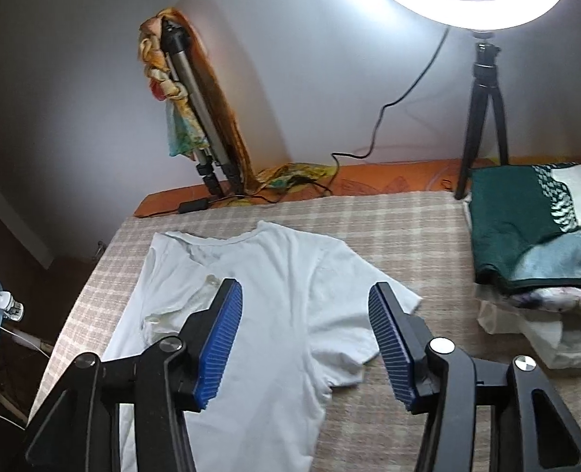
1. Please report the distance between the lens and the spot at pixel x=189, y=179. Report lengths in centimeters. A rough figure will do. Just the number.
63
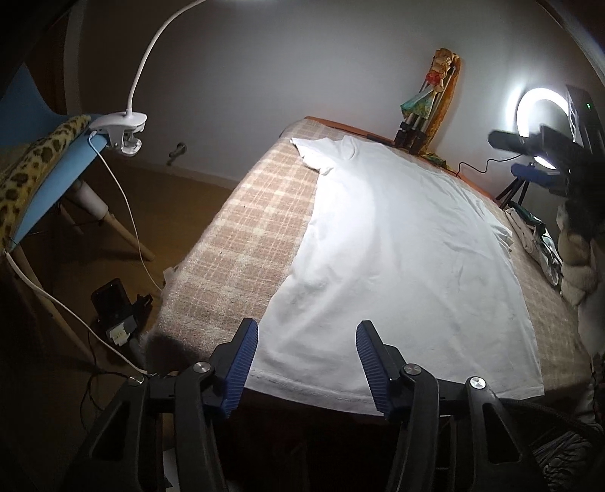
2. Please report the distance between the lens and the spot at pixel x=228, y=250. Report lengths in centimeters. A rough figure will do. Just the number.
23
